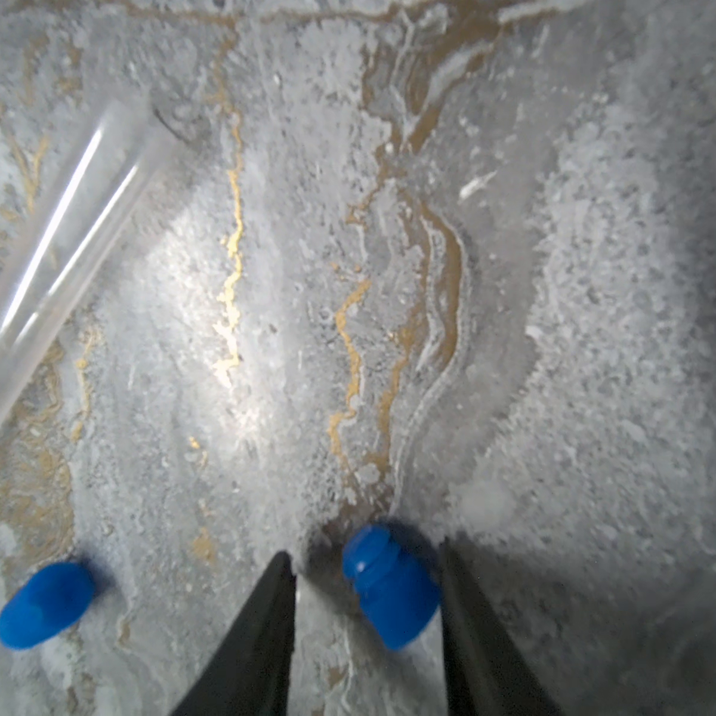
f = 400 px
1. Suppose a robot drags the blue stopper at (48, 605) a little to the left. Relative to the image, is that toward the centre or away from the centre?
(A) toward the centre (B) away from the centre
(B)
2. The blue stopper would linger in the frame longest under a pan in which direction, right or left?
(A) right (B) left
(B)
